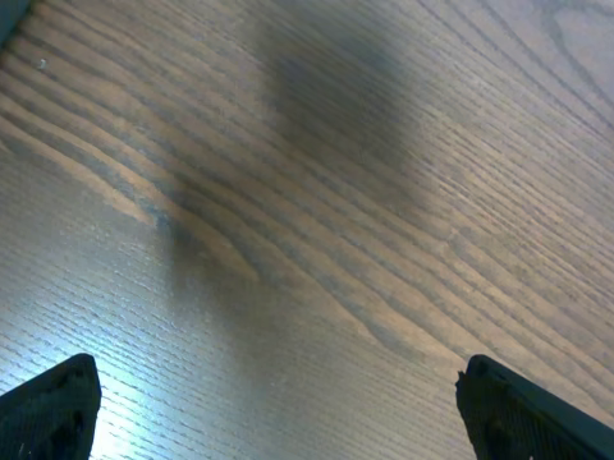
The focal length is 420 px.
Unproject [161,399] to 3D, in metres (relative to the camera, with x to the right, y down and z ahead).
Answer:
(-0.071, 0.082, 0.196)

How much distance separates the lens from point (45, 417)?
7.2cm

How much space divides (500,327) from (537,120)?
136 mm

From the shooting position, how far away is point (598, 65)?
297 millimetres

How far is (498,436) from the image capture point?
0.083m

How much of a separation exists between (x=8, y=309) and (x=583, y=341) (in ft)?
1.068

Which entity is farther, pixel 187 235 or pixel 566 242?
pixel 566 242

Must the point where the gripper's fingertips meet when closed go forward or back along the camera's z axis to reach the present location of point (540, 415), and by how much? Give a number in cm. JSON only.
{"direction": "back", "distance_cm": 2.5}

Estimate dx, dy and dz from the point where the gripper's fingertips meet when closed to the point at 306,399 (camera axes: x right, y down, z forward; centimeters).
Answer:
(0.7, 5.5, 12.2)

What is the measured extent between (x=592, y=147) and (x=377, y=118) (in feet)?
0.513

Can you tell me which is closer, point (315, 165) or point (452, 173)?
point (315, 165)

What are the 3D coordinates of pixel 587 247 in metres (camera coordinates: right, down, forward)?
(0.181, 0.011, 0.279)

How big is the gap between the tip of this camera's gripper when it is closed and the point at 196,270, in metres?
0.123

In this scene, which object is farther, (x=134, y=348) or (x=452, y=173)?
(x=452, y=173)

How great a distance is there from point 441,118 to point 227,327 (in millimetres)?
176

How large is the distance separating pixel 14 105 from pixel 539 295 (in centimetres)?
31.0

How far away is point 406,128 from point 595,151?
14.0cm

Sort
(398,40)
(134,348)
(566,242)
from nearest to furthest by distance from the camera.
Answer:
1. (134,348)
2. (398,40)
3. (566,242)

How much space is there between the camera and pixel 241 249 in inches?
8.44

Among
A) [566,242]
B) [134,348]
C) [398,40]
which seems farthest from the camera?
[566,242]

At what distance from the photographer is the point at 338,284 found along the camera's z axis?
0.228 meters

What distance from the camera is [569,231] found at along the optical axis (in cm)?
27.6

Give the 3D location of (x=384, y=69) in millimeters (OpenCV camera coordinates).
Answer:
(45, -95, 249)

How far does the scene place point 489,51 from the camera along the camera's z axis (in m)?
0.272

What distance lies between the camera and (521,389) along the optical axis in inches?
3.04

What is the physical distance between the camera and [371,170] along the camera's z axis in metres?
0.240

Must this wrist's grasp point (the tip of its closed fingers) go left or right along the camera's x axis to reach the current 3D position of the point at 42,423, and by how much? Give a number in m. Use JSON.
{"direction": "left", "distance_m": 0.040}
